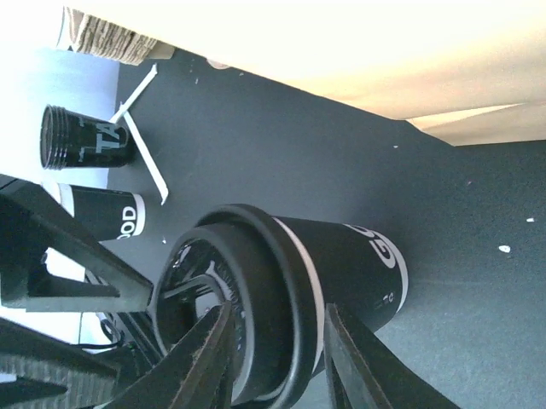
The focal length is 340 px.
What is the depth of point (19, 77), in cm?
54.6
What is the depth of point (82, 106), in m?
0.61
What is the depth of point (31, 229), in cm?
14.6
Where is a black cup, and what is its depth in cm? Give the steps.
Pixel: (77, 140)
Opposite edges: (87, 116), (87, 166)
Size in pixels = 166 - 116 = 50 px
Actual size ≈ 7.0 cm
Depth = focal length * actual size / size in pixels = 340 * 7.0 / 50 = 47.6 cm
